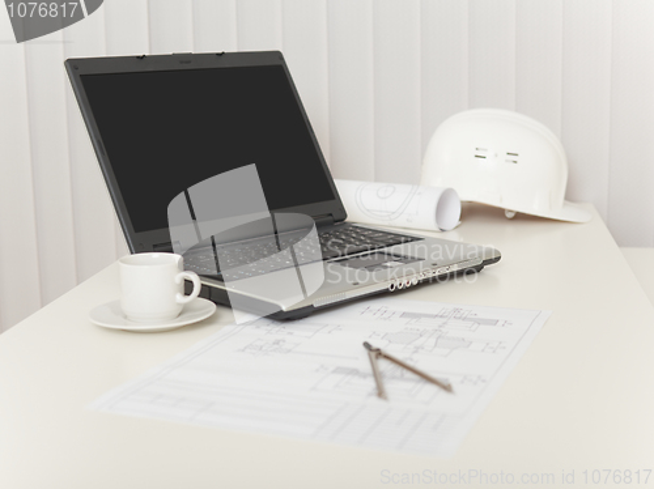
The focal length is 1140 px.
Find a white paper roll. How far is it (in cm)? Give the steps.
Location: (400, 204)
Endpoints: (340, 196), (459, 212)
Apparent span = sqrt((459 - 340)**2 + (212 - 196)**2) = 120 px
True span ~ 16.4 cm
Depth = focal length * true span / apparent span = 1140 * 16.4 / 120 = 155.8 cm
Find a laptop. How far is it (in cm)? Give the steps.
Location: (242, 137)
Endpoints: (66, 63), (403, 290)
Apparent span = sqrt((403 - 66)**2 + (290 - 63)**2) = 406 px
True span ~ 50.1 cm
Depth = focal length * true span / apparent span = 1140 * 50.1 / 406 = 140.7 cm
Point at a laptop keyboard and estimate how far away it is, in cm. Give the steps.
Location: (274, 259)
Endpoints: (185, 267), (420, 238)
Apparent span = sqrt((420 - 185)**2 + (267 - 238)**2) = 237 px
True span ~ 27.6 cm
Depth = focal length * true span / apparent span = 1140 * 27.6 / 237 = 132.8 cm
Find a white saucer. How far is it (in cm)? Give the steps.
Location: (123, 323)
Endpoints: (90, 319), (215, 310)
Apparent span = sqrt((215 - 90)**2 + (319 - 310)**2) = 125 px
True span ~ 12.5 cm
Depth = focal length * true span / apparent span = 1140 * 12.5 / 125 = 114.0 cm
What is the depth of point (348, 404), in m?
0.960
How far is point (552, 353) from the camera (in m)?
1.048
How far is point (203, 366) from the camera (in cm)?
103.2
